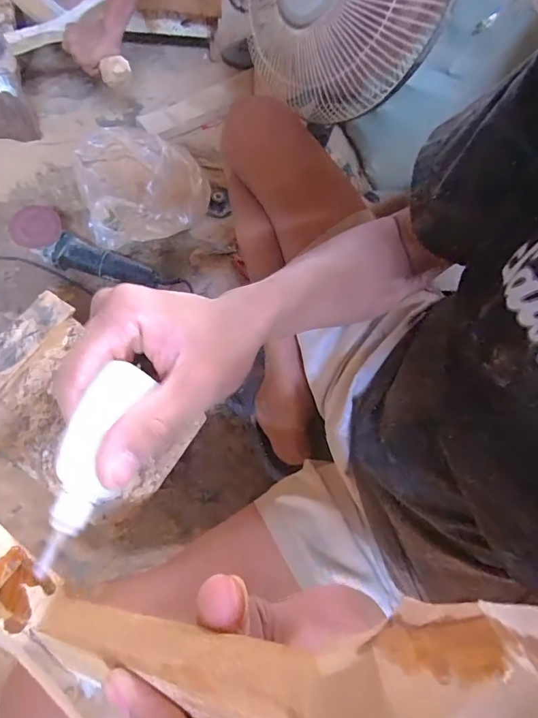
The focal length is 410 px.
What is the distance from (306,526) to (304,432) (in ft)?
0.676

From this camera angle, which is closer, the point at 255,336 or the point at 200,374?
the point at 200,374

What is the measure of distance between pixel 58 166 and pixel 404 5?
772mm

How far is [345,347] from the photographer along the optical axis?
1.853ft

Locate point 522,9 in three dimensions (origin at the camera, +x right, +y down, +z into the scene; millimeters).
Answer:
(417, -595, 745)

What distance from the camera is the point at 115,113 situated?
96.4cm

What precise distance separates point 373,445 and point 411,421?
5.0 centimetres

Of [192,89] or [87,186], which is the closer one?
[87,186]

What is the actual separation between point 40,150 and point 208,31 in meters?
0.531

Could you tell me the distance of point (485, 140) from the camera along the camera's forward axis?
0.997ft

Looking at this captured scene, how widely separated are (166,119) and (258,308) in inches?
35.36

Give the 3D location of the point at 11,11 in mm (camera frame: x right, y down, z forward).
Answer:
(-561, -758, 760)

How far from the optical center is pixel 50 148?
0.889 metres

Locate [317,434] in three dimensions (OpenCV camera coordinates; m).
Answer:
(0.065, 0.112, 0.674)

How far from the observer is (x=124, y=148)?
837 millimetres

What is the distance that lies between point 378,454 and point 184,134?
0.871 meters

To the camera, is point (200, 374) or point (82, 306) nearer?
point (200, 374)

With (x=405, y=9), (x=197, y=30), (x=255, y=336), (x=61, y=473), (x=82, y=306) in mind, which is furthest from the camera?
(x=197, y=30)

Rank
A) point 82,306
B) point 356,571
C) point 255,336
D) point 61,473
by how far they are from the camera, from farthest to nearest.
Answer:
point 82,306
point 356,571
point 255,336
point 61,473

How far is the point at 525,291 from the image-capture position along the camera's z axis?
0.929 ft

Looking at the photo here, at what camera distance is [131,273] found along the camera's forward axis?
0.808m

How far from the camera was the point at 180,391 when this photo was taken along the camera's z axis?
0.635 ft

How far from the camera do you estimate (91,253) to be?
0.779m
